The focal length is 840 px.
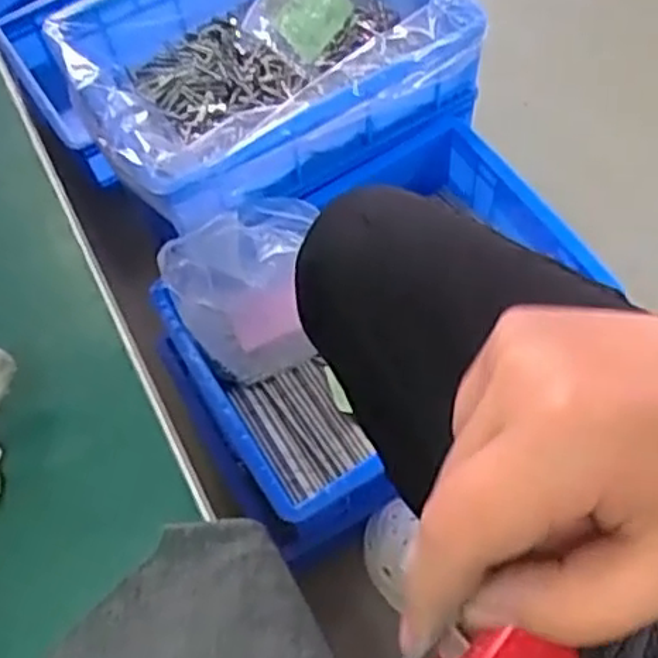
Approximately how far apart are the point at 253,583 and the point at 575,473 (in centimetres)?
9.1

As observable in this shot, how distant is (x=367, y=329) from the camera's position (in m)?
0.57

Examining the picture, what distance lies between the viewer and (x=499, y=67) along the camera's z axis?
1479mm

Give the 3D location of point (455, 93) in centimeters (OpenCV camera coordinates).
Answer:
(14.2, -26.4, 93.9)

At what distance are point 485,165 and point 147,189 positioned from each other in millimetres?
369

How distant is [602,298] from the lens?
20.40 inches

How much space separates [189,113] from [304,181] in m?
0.16

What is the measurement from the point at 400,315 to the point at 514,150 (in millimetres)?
1237

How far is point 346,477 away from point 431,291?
0.30 m

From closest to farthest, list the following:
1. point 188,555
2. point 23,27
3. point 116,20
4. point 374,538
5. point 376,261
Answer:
point 188,555 → point 376,261 → point 374,538 → point 116,20 → point 23,27

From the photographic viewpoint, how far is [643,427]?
0.19m

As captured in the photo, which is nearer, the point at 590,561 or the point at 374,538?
the point at 590,561

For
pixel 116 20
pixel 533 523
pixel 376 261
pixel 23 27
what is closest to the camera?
pixel 533 523

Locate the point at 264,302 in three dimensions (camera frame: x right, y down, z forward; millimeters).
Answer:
(-63, -26, 836)

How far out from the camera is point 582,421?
0.602 feet

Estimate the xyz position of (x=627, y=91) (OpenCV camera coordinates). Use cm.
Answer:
(51.5, -41.0, 143.1)

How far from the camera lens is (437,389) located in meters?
0.58

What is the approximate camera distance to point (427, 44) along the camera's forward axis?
85.9 cm

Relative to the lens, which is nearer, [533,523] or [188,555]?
[533,523]

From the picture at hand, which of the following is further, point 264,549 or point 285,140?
point 285,140

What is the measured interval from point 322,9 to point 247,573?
2.703ft

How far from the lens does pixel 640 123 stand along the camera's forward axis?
4.954 feet

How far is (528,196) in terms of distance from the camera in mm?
875
